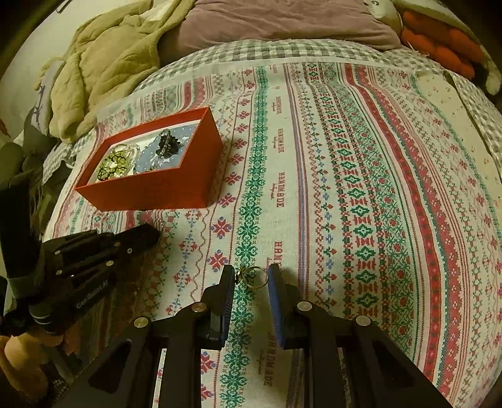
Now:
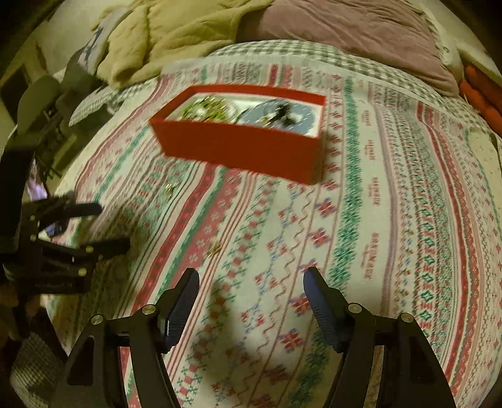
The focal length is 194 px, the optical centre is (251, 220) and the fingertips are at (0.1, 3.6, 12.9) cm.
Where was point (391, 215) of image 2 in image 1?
[299, 214]
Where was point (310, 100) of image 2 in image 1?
[195, 117]
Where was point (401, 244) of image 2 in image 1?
[318, 245]
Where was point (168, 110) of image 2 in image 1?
[90, 171]
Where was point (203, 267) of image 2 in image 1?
[134, 305]
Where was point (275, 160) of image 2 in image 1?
[167, 195]
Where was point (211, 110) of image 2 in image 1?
[117, 161]
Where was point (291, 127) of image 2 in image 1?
[169, 158]
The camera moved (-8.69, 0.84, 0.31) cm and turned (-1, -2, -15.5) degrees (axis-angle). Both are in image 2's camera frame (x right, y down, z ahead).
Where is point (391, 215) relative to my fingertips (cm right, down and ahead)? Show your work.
In image 1: (299, 214)
Lens distortion: too large to triangulate
Depth by eye ≈ 15.0 cm
Right of the camera ≈ 13.3 cm
Down from the camera ≈ -0.5 cm
Offset = (right, down, depth) - fingertips = (13.3, -0.5, 15.0) - (0.1, 3.6, 12.9) = (13.2, -4.1, 2.1) cm
Would the fingertips close on that exact spot? no
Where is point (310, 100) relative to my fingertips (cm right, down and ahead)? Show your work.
In image 1: (195, 117)
Lens distortion: too large to triangulate
Depth by eye ≈ 18.1 cm
Right of the camera ≈ 6.6 cm
Down from the camera ≈ -13.6 cm
Offset = (right, down, depth) - fingertips = (6.6, -13.6, 18.1) - (0.1, 3.6, 12.9) = (6.5, -17.2, 5.2) cm
Would the fingertips close on that exact spot? no
